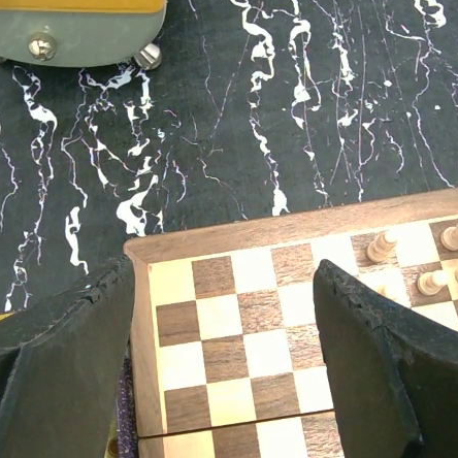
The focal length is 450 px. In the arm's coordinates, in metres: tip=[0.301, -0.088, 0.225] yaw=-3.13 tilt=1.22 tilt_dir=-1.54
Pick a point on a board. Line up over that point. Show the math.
Board: at (226, 355)
Spot straight below the gripper: (239, 326)
Gap right in the picture ≈ -0.009 m
Gap up in the picture ≈ -0.021 m
Picture right, in the arm's axes = (cos(yaw), sin(yaw)) = (cos(-3.13), sin(-3.13)) = (-1.000, -0.012)
Picture up, in the arm's axes = (-sin(yaw), cos(yaw)) = (0.012, -1.000)
Move = gap right × picture right + gap up × picture up = -0.009 × (-1.000, -0.012) + (-0.021) × (0.012, -1.000) = (0.009, 0.021) m
Goal = tip + move = (0.301, -0.088) + (0.009, 0.021) = (0.310, -0.067) m
Distance to move = √(0.009² + 0.021²) = 0.023 m
Lined up before moving (within 0.02 m)? 0.023 ≥ 0.02, so no
